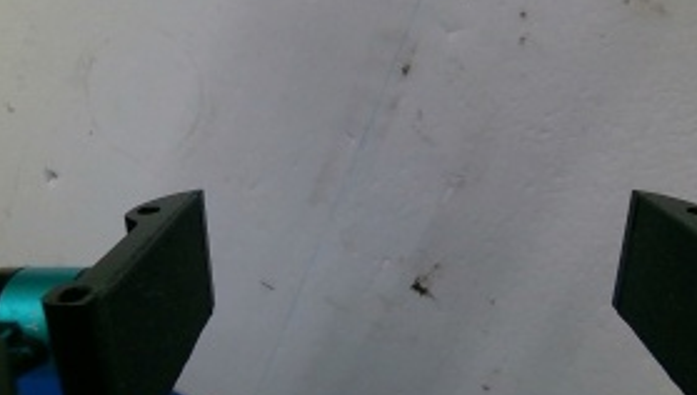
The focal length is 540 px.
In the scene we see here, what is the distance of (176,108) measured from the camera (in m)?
0.20

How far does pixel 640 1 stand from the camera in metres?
0.17

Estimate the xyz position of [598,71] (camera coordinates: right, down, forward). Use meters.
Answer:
(0.080, -0.040, 0.171)

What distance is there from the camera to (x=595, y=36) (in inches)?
6.68

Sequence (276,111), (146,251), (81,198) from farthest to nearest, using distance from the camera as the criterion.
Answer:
1. (81,198)
2. (276,111)
3. (146,251)

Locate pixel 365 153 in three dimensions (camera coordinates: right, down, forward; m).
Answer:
(0.006, -0.015, 0.190)

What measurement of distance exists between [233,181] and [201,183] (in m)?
0.01

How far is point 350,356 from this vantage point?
0.653 feet

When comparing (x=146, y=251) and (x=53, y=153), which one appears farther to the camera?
(x=53, y=153)

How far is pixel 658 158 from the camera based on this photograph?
0.555 ft

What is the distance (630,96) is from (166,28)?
0.532ft

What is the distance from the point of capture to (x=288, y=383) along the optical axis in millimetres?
206

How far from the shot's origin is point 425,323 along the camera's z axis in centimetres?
19.2

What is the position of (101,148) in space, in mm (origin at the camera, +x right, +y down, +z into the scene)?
(-95, -19, 212)

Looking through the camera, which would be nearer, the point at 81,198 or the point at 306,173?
the point at 306,173

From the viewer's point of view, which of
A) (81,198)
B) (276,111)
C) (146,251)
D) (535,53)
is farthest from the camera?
(81,198)

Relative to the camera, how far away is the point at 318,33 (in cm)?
18.9

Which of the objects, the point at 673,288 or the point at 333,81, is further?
the point at 333,81

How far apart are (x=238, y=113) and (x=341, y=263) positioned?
66 mm

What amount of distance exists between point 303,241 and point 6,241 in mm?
128

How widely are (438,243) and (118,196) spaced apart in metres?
0.12

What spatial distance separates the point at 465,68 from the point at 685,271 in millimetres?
111

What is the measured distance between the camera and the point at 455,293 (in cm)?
18.8
